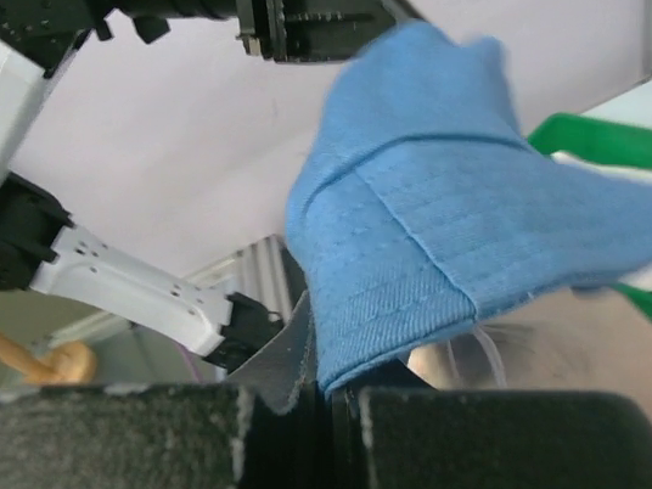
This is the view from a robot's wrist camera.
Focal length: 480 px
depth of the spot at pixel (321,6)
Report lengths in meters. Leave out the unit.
0.254
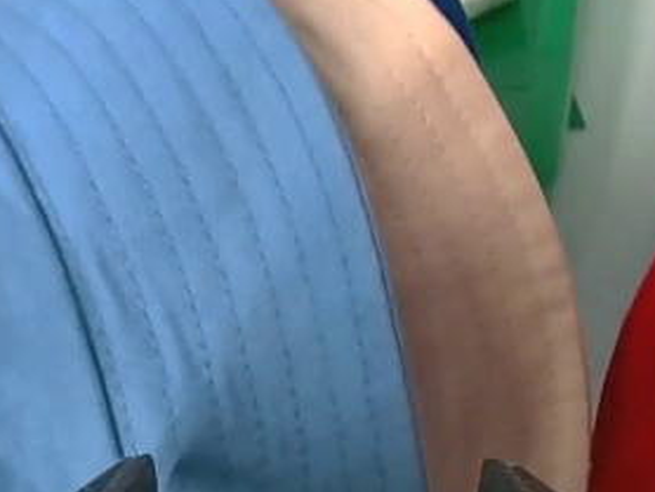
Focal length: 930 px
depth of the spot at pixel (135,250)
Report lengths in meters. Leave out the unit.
0.162
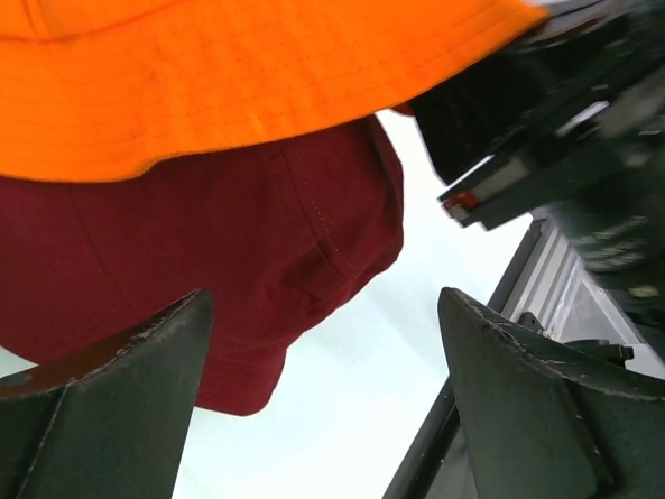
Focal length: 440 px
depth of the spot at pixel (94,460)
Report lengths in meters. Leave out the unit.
0.075
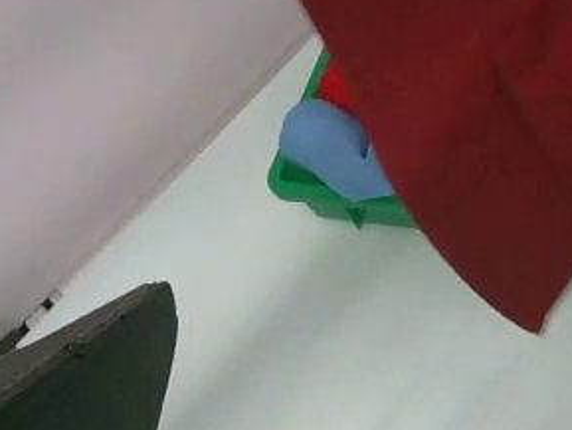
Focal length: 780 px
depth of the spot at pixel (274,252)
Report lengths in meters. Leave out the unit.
0.629
